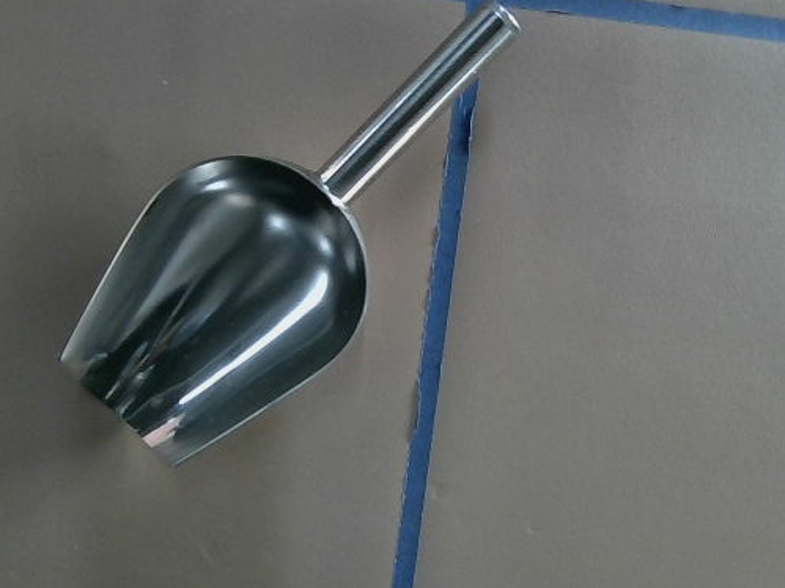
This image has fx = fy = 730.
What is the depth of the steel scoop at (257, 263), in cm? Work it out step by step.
Physical size ≈ 23.4 cm
Edges: (113, 408), (507, 13)
Apparent size = √((507 − 113)² + (408 − 13)²) = 558 px
Distance = focal length × physical size / apparent size = 730 × 23.4 / 558 = 30.6 cm
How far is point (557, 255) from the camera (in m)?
0.333
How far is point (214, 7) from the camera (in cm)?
32.1
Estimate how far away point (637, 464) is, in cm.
34.3
